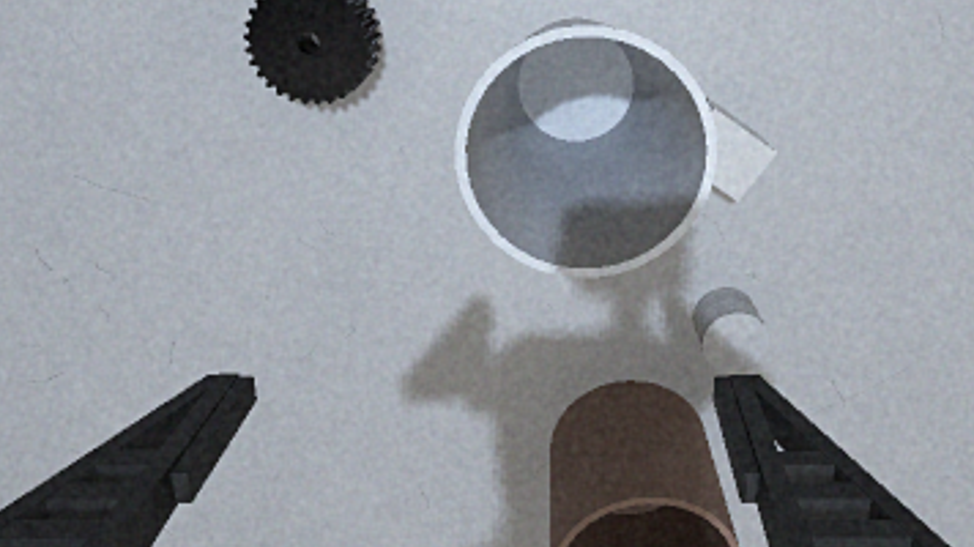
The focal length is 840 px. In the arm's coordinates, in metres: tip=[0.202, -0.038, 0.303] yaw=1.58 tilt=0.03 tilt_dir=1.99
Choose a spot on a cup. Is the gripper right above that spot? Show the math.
Cup: pixel (586, 149)
Going straight down, the gripper lands at: (527, 76)
Offset right in the picture ≈ 0.024 m
Offset up in the picture ≈ -0.027 m
Picture right, in the arm's axes = (cos(yaw), sin(yaw)) = (cos(1.58), sin(1.58)) = (-0.009, 1.000)
Picture up, in the arm's axes = (-sin(yaw), cos(yaw)) = (-1.000, -0.009)
Move = offset right × picture right + offset up × picture up = 0.024 × (-0.009, 1.000) + (-0.027) × (-1.000, -0.009) = (0.027, 0.024) m
New position = tip + move = (0.202, -0.038) + (0.027, 0.024) = (0.229, -0.014) m
Distance to move = √(0.027² + 0.024²) = 0.036 m
Lined up (within 0.02 m)? 0.036 ≥ 0.02, so no
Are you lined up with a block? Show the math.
Block: pixel (737, 154)
Going straight down, the gripper lands at: (527, 76)
Offset right in the picture ≈ 0.083 m
Offset up in the picture ≈ -0.027 m
Picture right, in the arm's axes = (cos(yaw), sin(yaw)) = (cos(1.58), sin(1.58)) = (-0.009, 1.000)
Picture up, in the arm's axes = (-sin(yaw), cos(yaw)) = (-1.000, -0.009)
Move = offset right × picture right + offset up × picture up = 0.083 × (-0.009, 1.000) + (-0.027) × (-1.000, -0.009) = (0.026, 0.083) m
New position = tip + move = (0.202, -0.038) + (0.026, 0.083) = (0.228, 0.045) m
Distance to move = √(0.026² + 0.083²) = 0.087 m
Lined up (within 0.02 m)? 0.087 ≥ 0.02, so no
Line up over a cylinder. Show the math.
Cylinder: pixel (729, 329)
Going straight down, the gripper lands at: (527, 76)
Offset right in the picture ≈ 0.085 m
Offset up in the picture ≈ -0.105 m
Picture right, in the arm's axes = (cos(yaw), sin(yaw)) = (cos(1.58), sin(1.58)) = (-0.009, 1.000)
Picture up, in the arm's axes = (-sin(yaw), cos(yaw)) = (-1.000, -0.009)
Move = offset right × picture right + offset up × picture up = 0.085 × (-0.009, 1.000) + (-0.105) × (-1.000, -0.009) = (0.104, 0.086) m
New position = tip + move = (0.202, -0.038) + (0.104, 0.086) = (0.306, 0.048) m
Distance to move = √(0.104² + 0.086²) = 0.135 m
Lined up to begin with (within 0.02 m)? 0.135 ≥ 0.02, so no
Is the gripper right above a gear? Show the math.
Gear: pixel (296, 47)
Going straight down, the gripper lands at: (527, 76)
Offset right in the picture ≈ -0.086 m
Offset up in the picture ≈ 0.015 m
Picture right, in the arm's axes = (cos(yaw), sin(yaw)) = (cos(1.58), sin(1.58)) = (-0.009, 1.000)
Picture up, in the arm's axes = (-sin(yaw), cos(yaw)) = (-1.000, -0.009)
Move = offset right × picture right + offset up × picture up = -0.086 × (-0.009, 1.000) + 0.015 × (-1.000, -0.009) = (-0.014, -0.086) m
New position = tip + move = (0.202, -0.038) + (-0.014, -0.086) = (0.188, -0.124) m
Distance to move = √((-0.014)² + (-0.086)²) = 0.087 m
Lined up (within 0.02 m)? 0.087 ≥ 0.02, so no
